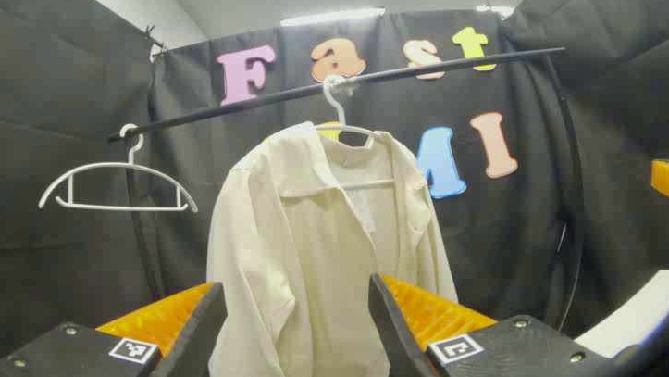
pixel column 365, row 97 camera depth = 45 inches
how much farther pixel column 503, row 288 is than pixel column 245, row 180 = 22 inches
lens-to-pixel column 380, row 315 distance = 5 inches
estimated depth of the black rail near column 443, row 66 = 19 inches
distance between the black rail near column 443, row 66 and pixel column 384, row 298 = 20 inches
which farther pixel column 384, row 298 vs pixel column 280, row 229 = Pixel column 280, row 229
